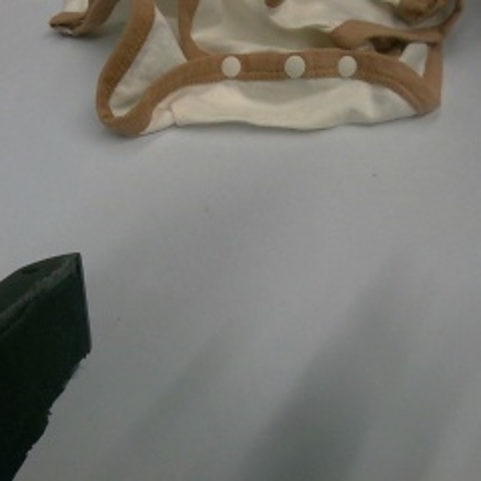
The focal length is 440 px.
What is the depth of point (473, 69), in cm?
24.3
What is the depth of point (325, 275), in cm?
15.7
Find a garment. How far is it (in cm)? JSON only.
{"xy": [291, 65], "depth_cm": 19.1}
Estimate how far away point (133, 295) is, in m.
0.144
